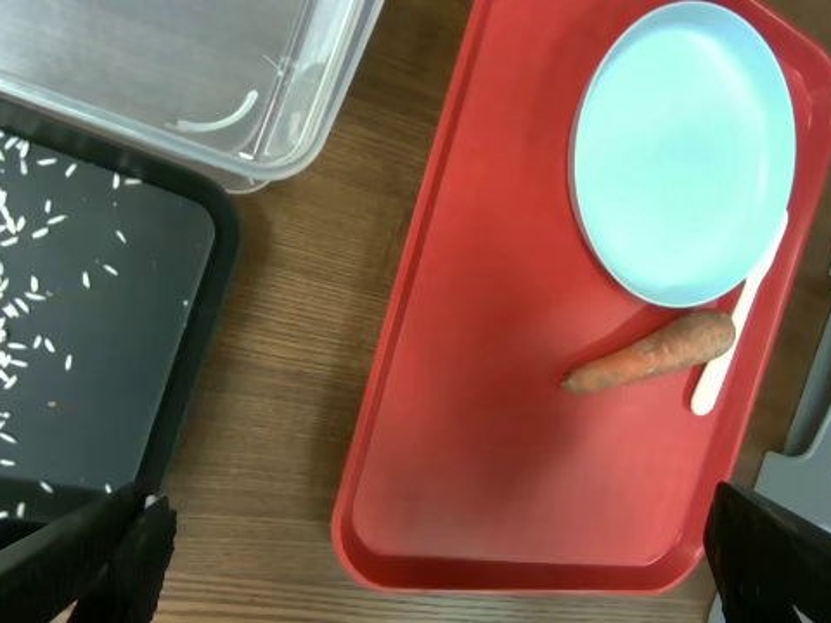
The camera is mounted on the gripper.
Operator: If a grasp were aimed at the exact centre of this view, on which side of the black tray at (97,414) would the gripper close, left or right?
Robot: right
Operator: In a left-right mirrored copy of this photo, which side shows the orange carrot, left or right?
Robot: left
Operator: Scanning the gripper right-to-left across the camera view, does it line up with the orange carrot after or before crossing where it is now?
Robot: before
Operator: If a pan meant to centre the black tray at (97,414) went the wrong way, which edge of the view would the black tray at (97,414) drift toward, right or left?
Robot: left
